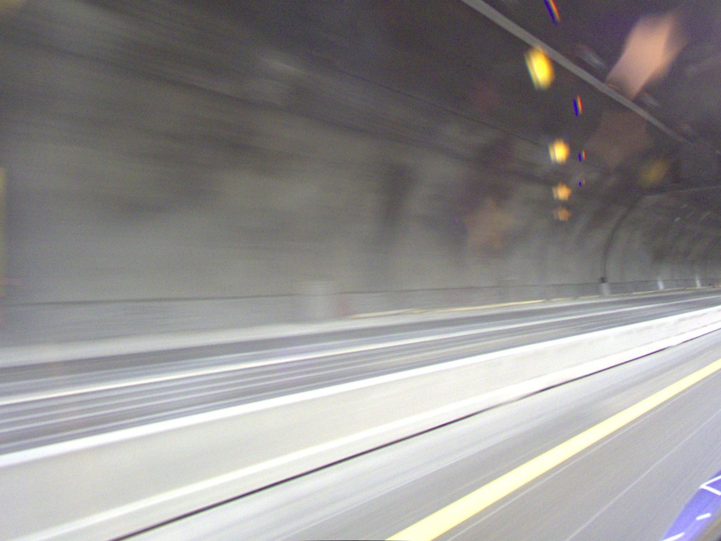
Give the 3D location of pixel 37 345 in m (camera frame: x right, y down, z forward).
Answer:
(-5.72, 1.28, 7.89)

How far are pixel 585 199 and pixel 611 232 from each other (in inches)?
216

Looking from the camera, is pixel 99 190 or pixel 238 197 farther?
pixel 238 197

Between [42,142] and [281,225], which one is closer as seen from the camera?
[42,142]

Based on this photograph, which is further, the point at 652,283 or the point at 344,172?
the point at 652,283

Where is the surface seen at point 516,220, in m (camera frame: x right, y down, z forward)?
(6.48, -2.01, 18.61)

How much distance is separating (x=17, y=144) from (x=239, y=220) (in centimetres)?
449

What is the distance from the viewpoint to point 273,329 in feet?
33.5

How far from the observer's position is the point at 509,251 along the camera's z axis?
19.0 m

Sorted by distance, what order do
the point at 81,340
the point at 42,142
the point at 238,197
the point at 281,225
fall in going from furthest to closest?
the point at 281,225 > the point at 238,197 > the point at 81,340 > the point at 42,142

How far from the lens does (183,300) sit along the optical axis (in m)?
10.1

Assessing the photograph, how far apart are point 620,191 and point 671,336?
16.3 meters

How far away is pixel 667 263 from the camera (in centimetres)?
3272

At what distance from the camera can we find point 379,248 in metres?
14.1

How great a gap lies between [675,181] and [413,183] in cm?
1578

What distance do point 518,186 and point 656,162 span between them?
944 centimetres

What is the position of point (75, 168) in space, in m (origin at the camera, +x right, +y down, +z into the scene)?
(-5.42, -1.86, 8.43)

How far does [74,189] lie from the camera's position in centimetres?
854

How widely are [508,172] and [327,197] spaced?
7631 millimetres

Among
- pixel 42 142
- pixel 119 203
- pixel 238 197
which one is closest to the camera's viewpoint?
pixel 42 142

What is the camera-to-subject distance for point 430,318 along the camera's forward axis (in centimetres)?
1313

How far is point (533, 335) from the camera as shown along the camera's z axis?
1002cm

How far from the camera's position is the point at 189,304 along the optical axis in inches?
401
